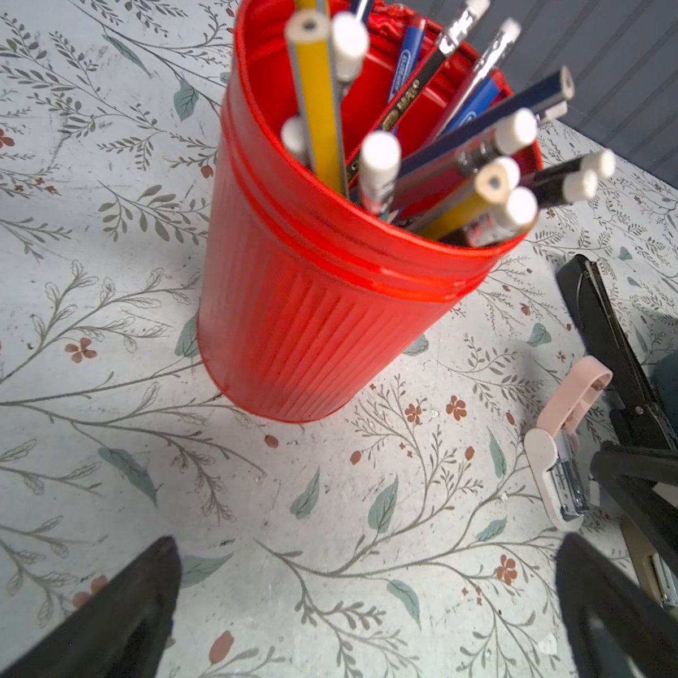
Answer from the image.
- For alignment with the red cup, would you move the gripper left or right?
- left
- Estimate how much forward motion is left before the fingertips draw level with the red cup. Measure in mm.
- approx. 38 mm
